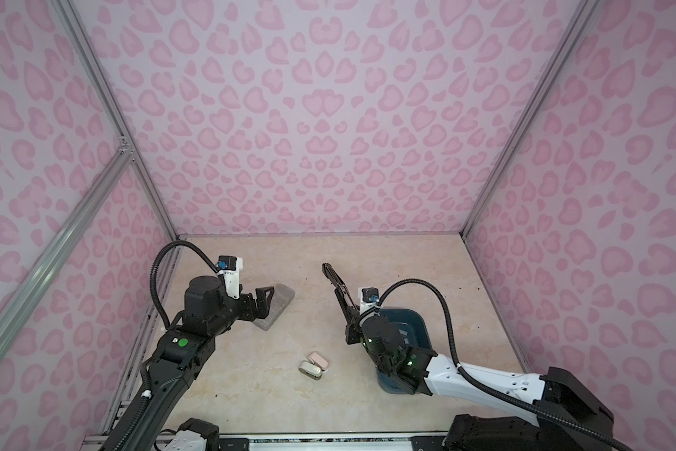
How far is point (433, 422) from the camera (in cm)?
80.2
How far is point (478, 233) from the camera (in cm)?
120.8
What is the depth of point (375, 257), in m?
1.167
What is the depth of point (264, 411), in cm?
82.2
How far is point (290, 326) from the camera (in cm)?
98.5
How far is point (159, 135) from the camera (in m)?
0.955
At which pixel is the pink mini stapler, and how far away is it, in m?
(317, 359), 0.877 m
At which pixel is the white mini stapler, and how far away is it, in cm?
(308, 369), 86.0 cm
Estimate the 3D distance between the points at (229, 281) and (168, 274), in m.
0.597
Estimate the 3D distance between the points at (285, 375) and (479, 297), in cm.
71.3
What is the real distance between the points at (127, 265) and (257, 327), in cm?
46.2
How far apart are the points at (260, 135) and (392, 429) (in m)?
0.925
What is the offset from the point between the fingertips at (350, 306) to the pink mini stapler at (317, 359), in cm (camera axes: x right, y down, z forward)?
-8.8, 15.8, 5.5
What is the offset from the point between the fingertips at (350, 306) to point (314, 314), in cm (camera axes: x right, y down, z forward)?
-9.0, 5.2, 18.2
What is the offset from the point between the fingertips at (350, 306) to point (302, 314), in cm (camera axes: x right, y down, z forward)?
-12.9, 5.2, 18.7
